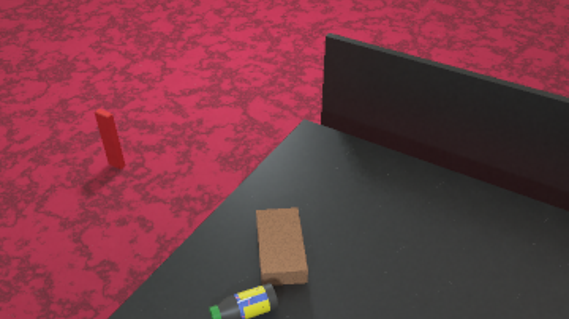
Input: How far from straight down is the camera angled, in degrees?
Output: 50°
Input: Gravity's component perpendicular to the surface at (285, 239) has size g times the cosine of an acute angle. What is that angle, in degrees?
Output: 0°
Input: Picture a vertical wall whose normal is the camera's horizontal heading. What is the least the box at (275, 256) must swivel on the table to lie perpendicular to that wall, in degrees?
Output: 6°
